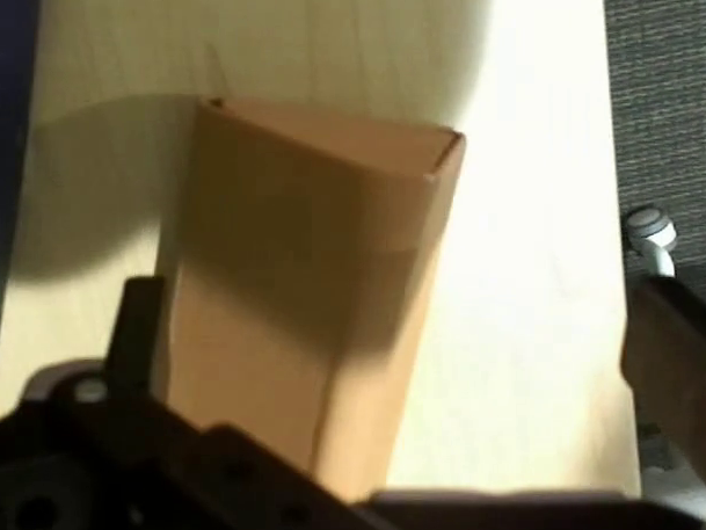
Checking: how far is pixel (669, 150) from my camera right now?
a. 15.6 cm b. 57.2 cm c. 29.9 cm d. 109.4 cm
d
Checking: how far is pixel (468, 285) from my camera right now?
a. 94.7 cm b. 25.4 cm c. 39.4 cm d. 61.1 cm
b
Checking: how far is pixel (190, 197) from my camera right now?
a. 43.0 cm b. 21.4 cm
b
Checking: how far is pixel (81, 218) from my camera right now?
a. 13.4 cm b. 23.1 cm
b
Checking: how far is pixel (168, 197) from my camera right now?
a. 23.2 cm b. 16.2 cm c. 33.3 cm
a
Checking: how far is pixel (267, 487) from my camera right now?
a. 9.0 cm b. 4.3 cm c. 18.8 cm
a
